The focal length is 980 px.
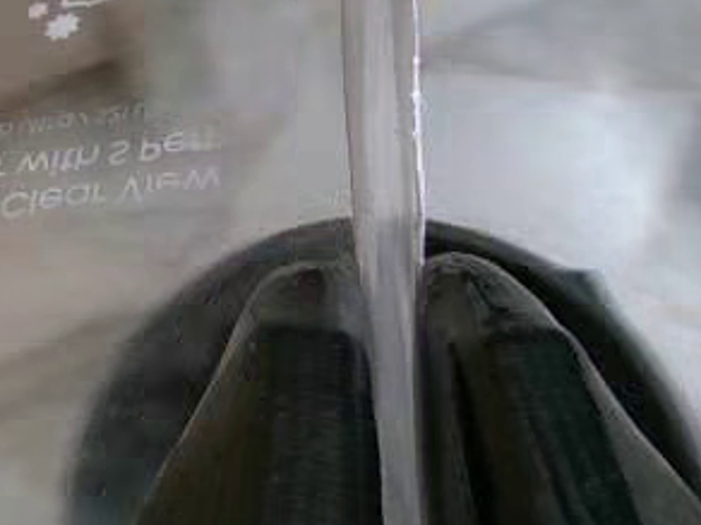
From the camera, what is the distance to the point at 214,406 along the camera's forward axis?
0.070 metres

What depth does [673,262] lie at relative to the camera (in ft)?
2.674

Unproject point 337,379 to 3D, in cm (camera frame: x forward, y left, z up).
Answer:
(7.0, 0.1, -0.8)

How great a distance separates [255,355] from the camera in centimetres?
7.2

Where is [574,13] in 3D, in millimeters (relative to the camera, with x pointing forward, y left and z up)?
(875, -201, 225)

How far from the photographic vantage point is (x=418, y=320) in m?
0.084

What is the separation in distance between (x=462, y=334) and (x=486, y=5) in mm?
840

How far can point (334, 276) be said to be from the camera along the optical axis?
8.4 cm

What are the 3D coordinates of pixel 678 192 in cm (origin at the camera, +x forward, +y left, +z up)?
(83.4, -27.6, 6.0)

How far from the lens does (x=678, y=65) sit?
0.864 m

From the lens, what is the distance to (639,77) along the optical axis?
0.860 metres

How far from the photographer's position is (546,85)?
33.63 inches

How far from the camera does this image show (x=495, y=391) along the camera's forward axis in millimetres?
69
